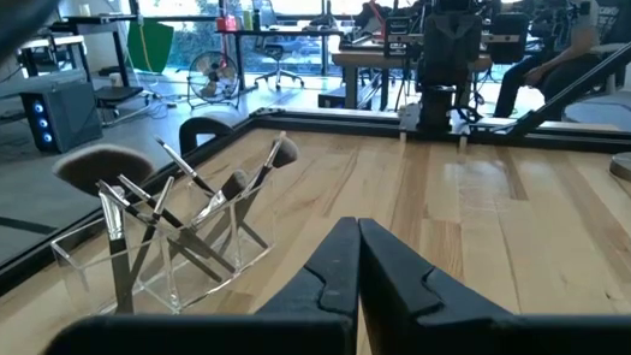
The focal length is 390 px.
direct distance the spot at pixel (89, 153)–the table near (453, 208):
15.7 inches
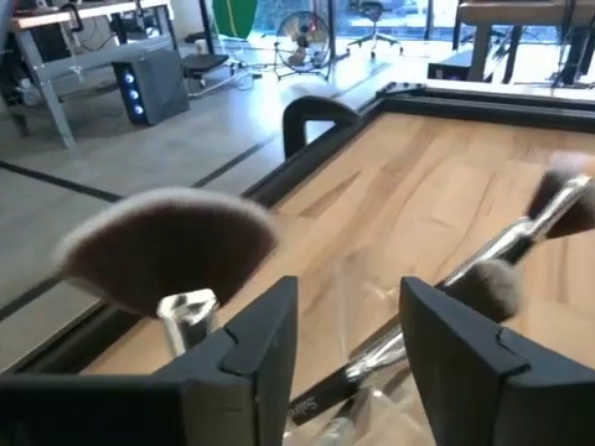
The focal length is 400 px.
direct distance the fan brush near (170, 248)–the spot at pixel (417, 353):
3.5 inches
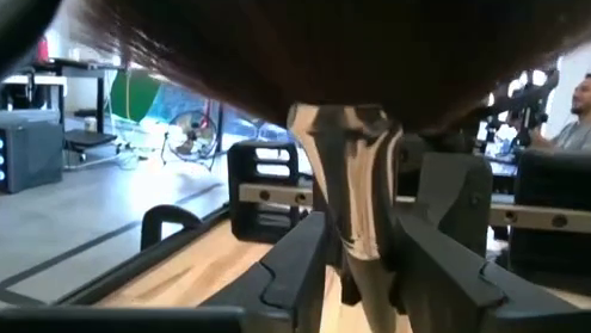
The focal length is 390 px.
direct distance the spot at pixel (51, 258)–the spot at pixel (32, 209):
30.6 inches
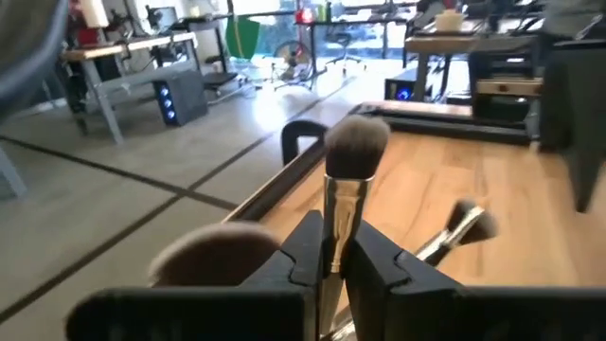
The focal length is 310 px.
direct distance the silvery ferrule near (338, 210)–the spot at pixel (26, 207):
107.4 inches
